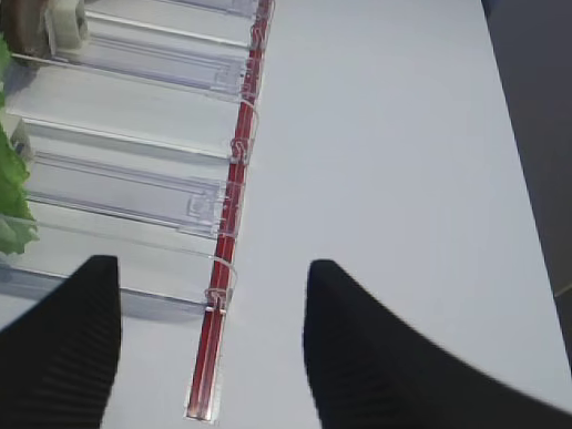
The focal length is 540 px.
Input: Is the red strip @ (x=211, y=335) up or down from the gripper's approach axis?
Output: Go down.
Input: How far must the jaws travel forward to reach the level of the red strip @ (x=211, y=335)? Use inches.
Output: Looks like 5.2 inches.
